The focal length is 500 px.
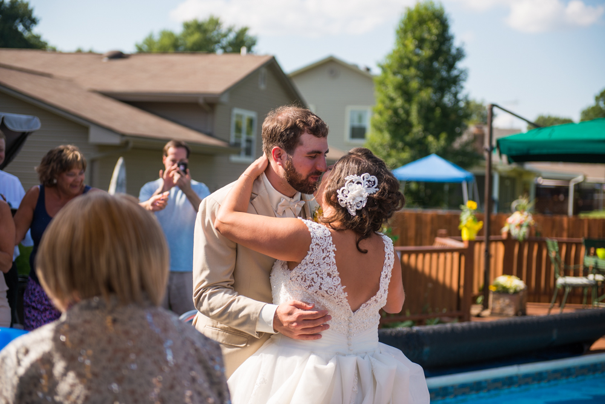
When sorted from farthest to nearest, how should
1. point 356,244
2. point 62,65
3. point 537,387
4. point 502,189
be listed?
point 502,189 > point 62,65 > point 537,387 > point 356,244

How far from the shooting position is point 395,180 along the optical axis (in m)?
2.11

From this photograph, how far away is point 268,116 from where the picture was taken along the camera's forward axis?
2.40 meters

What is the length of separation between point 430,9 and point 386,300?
70.1 ft

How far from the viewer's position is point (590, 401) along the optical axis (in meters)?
5.29

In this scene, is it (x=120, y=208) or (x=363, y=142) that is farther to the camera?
(x=363, y=142)

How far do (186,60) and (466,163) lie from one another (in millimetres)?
12496

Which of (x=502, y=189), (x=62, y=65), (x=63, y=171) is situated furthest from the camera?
(x=502, y=189)

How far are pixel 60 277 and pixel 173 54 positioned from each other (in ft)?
66.5

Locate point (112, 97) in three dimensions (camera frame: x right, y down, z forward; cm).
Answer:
(-610, -334, 1595)

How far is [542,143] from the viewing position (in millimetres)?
6328

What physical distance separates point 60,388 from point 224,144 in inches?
582

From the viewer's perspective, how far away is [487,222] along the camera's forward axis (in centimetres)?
805

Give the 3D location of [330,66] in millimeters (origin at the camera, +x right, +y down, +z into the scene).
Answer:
(1487, -7165, 26312)

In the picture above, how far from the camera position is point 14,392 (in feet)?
3.85

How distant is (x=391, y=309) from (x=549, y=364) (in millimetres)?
3911

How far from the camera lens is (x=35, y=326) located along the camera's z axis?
3303 millimetres

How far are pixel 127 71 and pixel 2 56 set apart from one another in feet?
19.7

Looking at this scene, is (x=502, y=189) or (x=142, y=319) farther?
(x=502, y=189)

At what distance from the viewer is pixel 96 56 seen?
19750mm

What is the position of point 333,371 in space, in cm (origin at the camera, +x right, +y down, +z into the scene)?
(12, 69, 202)

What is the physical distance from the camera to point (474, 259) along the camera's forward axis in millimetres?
8664

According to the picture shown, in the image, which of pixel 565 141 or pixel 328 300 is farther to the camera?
pixel 565 141
